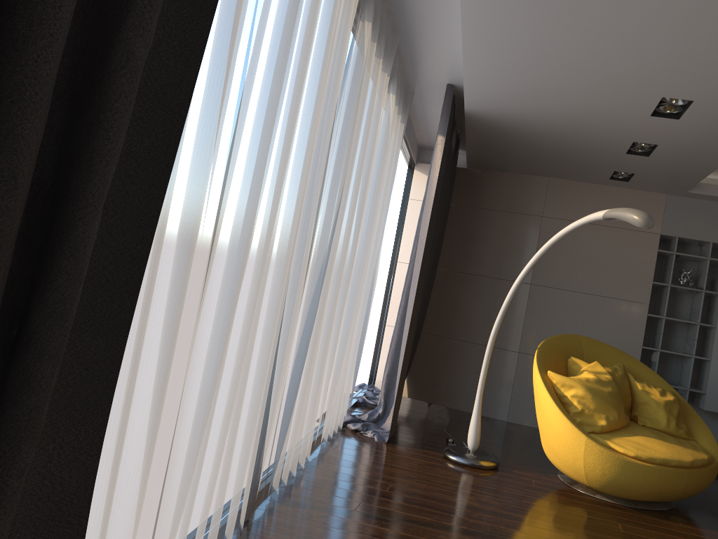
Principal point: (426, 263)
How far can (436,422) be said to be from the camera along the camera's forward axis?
5.50m

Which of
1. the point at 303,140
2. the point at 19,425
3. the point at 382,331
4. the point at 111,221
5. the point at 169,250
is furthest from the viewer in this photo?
the point at 382,331

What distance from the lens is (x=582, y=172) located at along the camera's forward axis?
5854mm

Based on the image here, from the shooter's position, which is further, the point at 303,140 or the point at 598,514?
the point at 598,514

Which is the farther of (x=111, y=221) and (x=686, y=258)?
(x=686, y=258)

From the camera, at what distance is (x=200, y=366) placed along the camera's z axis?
73.2 inches

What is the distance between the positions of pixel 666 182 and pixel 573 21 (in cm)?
313

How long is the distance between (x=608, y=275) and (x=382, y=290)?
2.25 meters

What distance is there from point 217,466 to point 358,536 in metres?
0.92

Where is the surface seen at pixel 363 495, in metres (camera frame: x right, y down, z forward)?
(-0.34, 1.22, 3.26)

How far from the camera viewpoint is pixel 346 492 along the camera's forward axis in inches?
128

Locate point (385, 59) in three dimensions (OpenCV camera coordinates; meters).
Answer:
(-0.25, -1.25, 3.77)

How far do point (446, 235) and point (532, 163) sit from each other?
1.26 meters

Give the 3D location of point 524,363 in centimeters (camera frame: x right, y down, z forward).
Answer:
(98, 100, 617)

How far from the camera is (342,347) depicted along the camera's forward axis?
4.04 m

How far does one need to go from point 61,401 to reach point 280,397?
1838 mm

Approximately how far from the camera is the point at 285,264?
241 cm

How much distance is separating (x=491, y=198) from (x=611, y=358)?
88.8 inches

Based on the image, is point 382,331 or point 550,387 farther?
point 382,331

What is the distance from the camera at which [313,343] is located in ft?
10.5

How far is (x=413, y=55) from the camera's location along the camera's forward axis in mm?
4216

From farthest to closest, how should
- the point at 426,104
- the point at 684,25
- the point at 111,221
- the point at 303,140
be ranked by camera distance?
1. the point at 426,104
2. the point at 684,25
3. the point at 303,140
4. the point at 111,221

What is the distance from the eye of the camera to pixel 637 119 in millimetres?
4118
